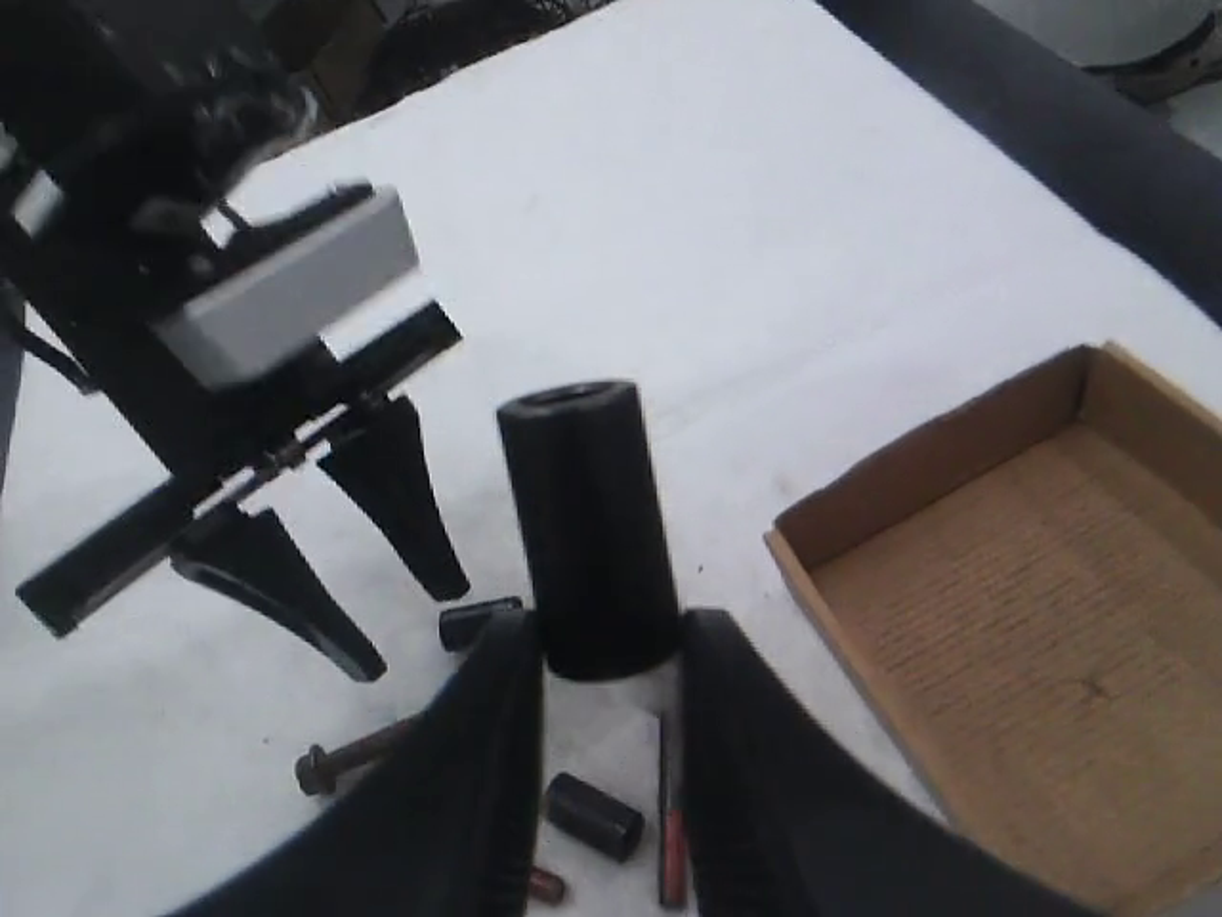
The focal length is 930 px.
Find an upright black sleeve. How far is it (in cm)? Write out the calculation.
Position in the image: (583, 526)
Edges: (564, 385), (619, 678)
Size in the image = sqrt((619 - 564)**2 + (678 - 385)**2) = 298 px
Actual size ~ 3.6 cm
Depth = focal length * actual size / size in the image = 930 * 3.6 / 298 = 11.2 cm
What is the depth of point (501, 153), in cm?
63.6
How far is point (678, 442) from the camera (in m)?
0.438
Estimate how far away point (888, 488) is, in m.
0.367
